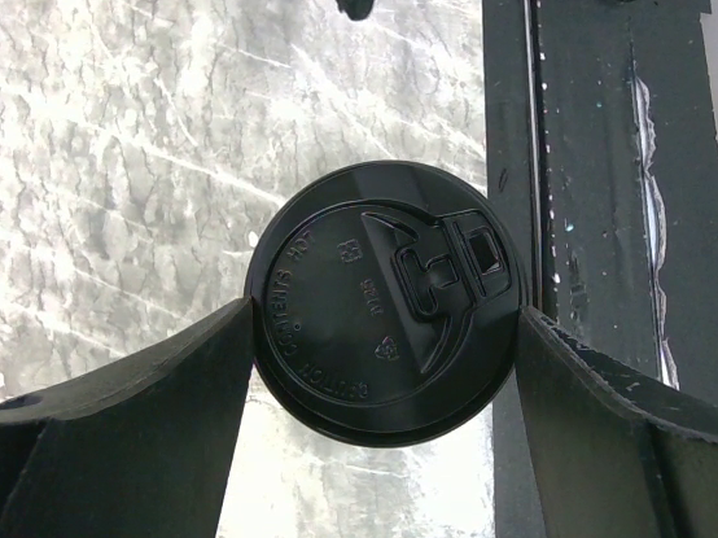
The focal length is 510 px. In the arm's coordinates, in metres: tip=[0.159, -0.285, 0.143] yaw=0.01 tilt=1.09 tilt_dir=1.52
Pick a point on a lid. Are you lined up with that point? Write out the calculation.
Lid: pixel (385, 283)
Where the gripper would land if lowered straight down: (387, 317)
Offset right in the image ~ -0.001 m
Offset up in the image ~ 0.009 m
Image right, in the arm's axes = (cos(yaw), sin(yaw)) = (cos(0.01), sin(0.01)) = (1.000, 0.010)
Image up, in the arm's axes = (-sin(yaw), cos(yaw)) = (-0.010, 1.000)
Move = offset right * image right + offset up * image up = -0.001 * (1.000, 0.010) + 0.009 * (-0.010, 1.000) = (-0.001, 0.009) m
Target = tip + move = (0.159, -0.285) + (-0.001, 0.009) = (0.158, -0.276) m
Distance to move = sqrt((-0.001)**2 + 0.009**2) = 0.009 m
Lined up (within 0.02 m)? 0.009 < 0.02, so yes
